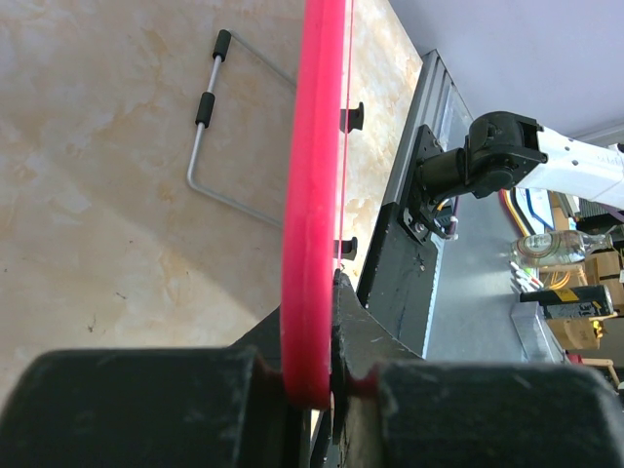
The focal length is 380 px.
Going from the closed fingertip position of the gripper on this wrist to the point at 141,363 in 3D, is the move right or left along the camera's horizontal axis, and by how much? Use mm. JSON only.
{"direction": "left", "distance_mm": 17}

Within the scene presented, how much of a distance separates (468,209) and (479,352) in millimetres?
243

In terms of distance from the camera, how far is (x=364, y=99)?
482 mm

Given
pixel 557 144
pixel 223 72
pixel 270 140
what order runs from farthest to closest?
pixel 557 144
pixel 270 140
pixel 223 72

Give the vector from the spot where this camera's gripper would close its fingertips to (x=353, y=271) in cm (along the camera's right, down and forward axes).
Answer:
(3.7, 1.9, 24.4)

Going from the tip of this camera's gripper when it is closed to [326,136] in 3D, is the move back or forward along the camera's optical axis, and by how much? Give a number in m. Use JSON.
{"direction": "back", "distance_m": 0.100}

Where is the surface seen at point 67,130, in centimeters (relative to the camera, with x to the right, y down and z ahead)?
(-14.4, -6.0, 21.8)

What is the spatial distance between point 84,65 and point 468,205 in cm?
60.5

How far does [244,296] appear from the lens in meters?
0.289

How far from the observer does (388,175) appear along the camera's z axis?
1.611ft

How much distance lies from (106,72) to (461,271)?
53.0cm

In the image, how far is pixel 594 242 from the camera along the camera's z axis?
707 mm

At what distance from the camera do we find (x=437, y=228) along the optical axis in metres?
0.536

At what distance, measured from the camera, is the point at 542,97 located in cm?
73.0

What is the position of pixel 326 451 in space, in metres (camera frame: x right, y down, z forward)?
(0.007, 0.177, 0.307)

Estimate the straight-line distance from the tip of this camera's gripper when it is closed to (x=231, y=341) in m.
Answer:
0.151

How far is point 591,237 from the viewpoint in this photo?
2.323 ft

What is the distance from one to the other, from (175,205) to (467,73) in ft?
2.200

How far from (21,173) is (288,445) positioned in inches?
8.33

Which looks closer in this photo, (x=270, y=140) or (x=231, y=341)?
(x=231, y=341)

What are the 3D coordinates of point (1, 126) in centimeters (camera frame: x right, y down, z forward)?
(-16.3, -5.6, 19.5)

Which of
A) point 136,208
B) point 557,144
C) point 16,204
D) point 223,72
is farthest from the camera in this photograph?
point 557,144

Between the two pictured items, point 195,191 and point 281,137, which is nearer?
point 195,191

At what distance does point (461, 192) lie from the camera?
505 mm

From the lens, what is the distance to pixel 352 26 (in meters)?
0.493

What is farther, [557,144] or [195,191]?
[557,144]

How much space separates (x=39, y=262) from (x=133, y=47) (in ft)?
0.515
